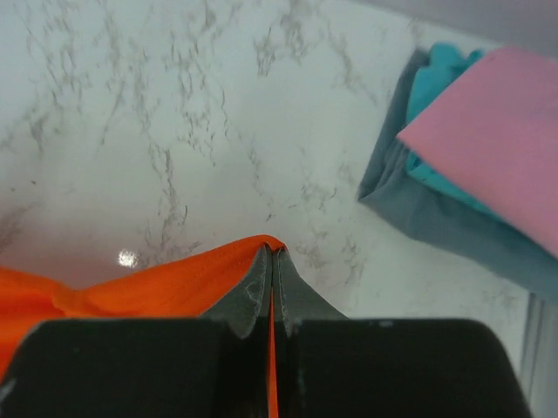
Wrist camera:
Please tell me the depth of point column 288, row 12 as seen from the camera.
16.6 in from the camera.

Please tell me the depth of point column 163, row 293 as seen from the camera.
9.5 in from the camera.

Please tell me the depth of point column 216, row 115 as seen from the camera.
15.5 in from the camera.

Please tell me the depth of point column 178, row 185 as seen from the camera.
14.9 in from the camera.

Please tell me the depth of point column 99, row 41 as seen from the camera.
15.7 in from the camera.

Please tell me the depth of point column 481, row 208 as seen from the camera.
13.3 in from the camera.

